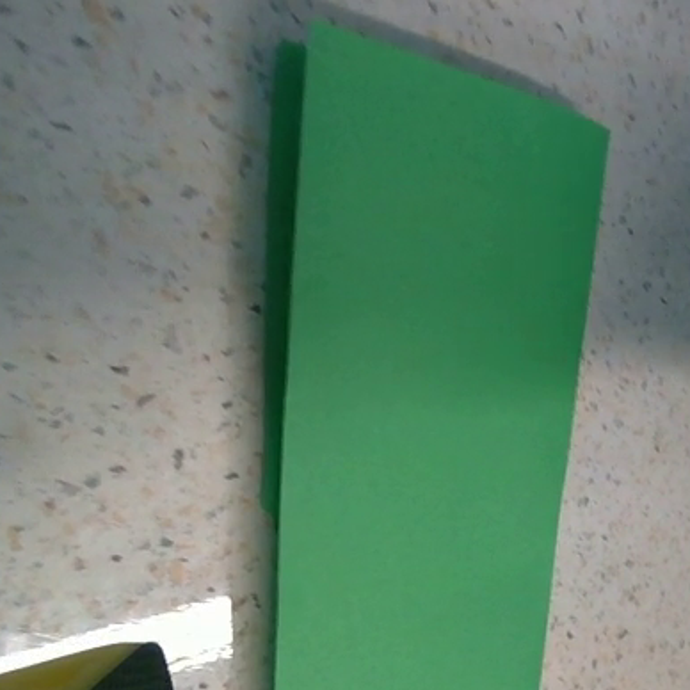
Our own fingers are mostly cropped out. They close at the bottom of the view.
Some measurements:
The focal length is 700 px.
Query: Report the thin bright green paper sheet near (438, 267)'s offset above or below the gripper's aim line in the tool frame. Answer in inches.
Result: 1.2 inches up
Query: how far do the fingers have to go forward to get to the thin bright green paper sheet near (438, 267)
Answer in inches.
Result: about 3.8 inches
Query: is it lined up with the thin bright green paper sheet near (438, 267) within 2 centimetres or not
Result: no
